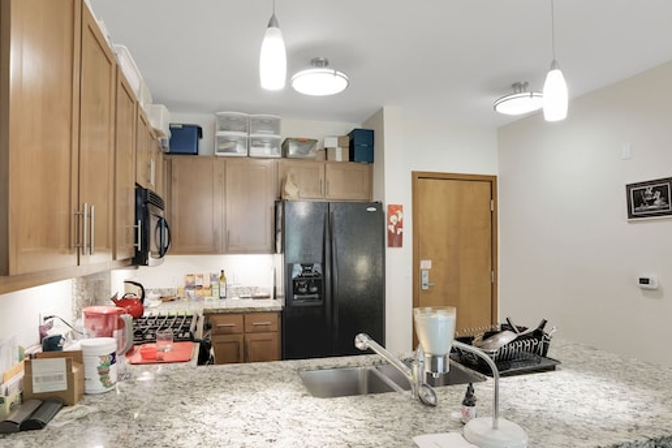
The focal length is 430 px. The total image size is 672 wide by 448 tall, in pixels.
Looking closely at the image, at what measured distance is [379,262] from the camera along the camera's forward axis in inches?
148

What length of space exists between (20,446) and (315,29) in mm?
2272

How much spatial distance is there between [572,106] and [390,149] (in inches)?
61.1

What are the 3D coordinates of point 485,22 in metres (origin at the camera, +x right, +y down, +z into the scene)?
(0.83, -1.11, 2.40)

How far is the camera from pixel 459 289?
14.4 ft

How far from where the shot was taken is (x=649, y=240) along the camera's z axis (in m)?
2.95

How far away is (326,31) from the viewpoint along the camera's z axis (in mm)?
2523

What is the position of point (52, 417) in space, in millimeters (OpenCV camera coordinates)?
(-829, 567, 1279)

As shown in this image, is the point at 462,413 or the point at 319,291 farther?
the point at 319,291

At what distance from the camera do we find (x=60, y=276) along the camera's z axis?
120 centimetres

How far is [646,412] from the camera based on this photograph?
1288 mm

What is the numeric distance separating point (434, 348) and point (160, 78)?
2.99 meters

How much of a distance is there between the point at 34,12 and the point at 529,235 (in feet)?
13.1

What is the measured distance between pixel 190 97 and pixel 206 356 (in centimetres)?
225

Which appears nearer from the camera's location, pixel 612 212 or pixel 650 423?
pixel 650 423

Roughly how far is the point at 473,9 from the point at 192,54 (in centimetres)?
174

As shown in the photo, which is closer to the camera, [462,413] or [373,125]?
[462,413]

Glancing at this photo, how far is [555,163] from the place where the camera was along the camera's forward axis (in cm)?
375

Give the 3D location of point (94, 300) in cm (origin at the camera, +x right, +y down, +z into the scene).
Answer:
(-144, 45, 261)

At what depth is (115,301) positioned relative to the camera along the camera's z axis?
2412mm

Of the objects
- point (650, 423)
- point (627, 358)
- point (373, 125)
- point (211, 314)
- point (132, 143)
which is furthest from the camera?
point (373, 125)

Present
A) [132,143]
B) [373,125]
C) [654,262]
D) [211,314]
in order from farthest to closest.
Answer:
[373,125] > [211,314] > [654,262] > [132,143]

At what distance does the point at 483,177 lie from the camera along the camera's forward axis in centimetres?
449
